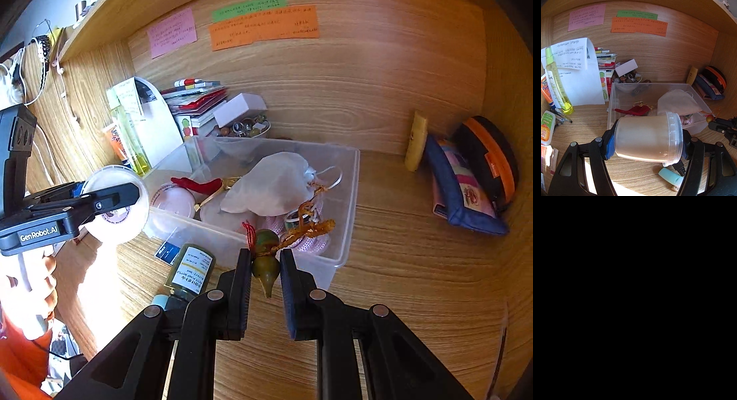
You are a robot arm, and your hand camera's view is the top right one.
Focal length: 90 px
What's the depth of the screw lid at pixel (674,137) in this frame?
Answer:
Roughly 7.1 centimeters.
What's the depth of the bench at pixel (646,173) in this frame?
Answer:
Roughly 14.7 centimeters.
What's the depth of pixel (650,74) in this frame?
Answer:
Roughly 40.0 centimeters.
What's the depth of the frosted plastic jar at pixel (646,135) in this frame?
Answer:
Roughly 7.9 centimeters.
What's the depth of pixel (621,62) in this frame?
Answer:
Roughly 34.3 centimeters.
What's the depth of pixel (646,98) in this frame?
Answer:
Roughly 30.6 centimeters.
